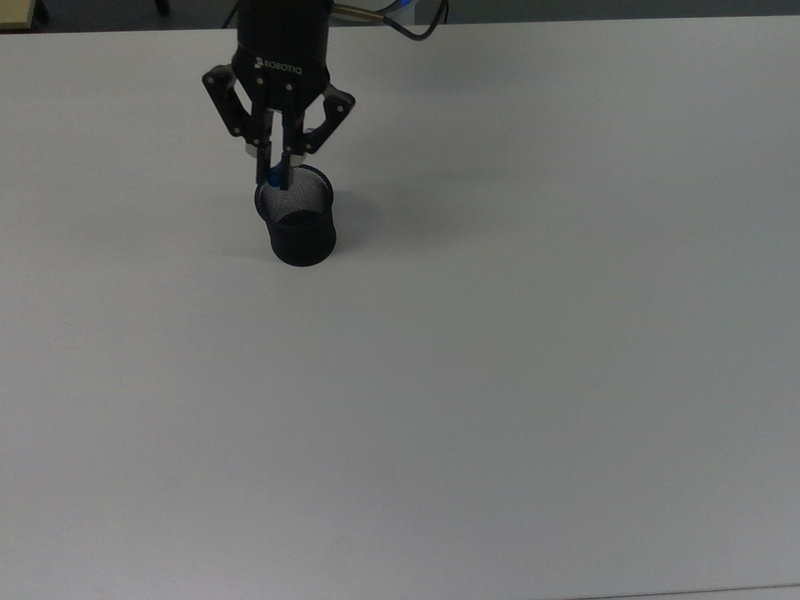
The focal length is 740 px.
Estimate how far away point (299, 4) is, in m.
0.583
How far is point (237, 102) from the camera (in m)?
0.666
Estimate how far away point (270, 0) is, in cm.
57.7
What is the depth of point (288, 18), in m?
0.583
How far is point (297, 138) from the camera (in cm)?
66.5
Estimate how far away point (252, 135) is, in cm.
66.4
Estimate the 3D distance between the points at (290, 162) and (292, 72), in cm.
8.4
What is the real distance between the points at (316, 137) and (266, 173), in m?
0.074
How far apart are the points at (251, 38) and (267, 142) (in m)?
0.109
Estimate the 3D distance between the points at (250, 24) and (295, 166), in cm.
13.3
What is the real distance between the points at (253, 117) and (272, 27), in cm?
8.9
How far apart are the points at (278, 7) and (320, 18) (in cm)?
3.6
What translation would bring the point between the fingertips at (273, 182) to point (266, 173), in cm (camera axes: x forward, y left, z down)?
0.1, 0.7, -0.9
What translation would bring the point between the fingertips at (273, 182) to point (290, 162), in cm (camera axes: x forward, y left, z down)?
-2.1, -2.0, -1.5
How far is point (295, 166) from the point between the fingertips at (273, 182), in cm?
3.3
